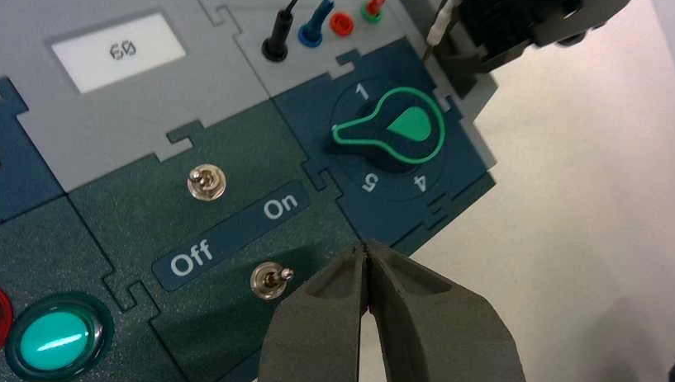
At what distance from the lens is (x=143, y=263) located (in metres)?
0.152

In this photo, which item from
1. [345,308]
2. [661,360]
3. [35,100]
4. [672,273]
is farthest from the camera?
[672,273]

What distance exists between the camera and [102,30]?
0.165 meters

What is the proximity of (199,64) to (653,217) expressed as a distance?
0.507m

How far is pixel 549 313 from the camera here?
1.079ft

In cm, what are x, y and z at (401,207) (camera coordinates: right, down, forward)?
(3.6, 0.9, 19.9)

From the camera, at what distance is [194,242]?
0.160m

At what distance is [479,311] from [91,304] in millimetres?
144

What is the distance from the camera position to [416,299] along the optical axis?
0.085 m

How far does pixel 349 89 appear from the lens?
0.665ft

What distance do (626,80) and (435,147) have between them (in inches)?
16.50

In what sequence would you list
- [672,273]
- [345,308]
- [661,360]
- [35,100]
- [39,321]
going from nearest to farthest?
[345,308] < [39,321] < [35,100] < [661,360] < [672,273]

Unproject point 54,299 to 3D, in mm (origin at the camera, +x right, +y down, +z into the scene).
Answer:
(-109, 42, 137)

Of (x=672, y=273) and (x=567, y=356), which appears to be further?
(x=672, y=273)

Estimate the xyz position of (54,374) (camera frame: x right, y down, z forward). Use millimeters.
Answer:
(-103, 67, 129)

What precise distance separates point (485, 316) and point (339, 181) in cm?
12.2

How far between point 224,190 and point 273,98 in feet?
0.179

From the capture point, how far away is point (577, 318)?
34.0 cm

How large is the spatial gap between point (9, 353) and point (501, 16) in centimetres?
22.9

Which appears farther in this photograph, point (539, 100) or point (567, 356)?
point (539, 100)

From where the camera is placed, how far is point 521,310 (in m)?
0.319

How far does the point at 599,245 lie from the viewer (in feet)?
1.216
